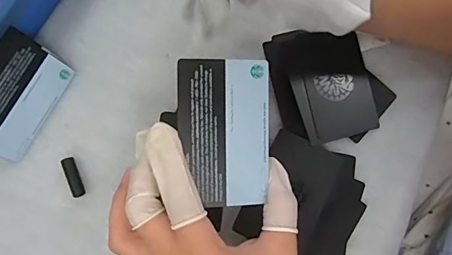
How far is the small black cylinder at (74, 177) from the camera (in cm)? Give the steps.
Opposite edges: (66, 157), (80, 196)
Actual span ≈ 3.2 cm
Span in the image = √((80 − 66)² + (196 − 157)²) = 41 px
Focal length ≈ 410 px
Distance = focal length × actual span / span in the image = 410 × 3.2 / 41 = 32.0 cm
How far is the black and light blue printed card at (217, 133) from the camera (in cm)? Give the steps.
Opposite edges: (222, 58), (222, 207)
Actual span ≈ 8.6 cm
Span in the image = 207 − 58 = 149 px
Distance = focal length × actual span / span in the image = 410 × 8.6 / 149 = 23.7 cm
